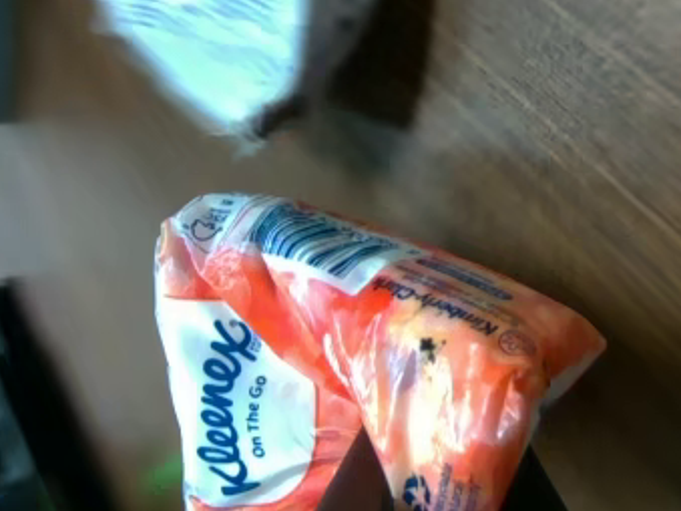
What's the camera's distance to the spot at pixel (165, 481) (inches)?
Somewhere near 10.5 in.
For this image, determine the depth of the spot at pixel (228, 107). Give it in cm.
I'd say 12.9 cm.
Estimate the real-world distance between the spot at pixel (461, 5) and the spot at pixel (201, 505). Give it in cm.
About 9.2 cm apart.
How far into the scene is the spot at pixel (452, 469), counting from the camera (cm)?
6.8 cm.
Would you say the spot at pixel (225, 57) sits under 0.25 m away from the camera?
Yes
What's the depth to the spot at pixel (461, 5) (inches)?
Around 4.2 in.
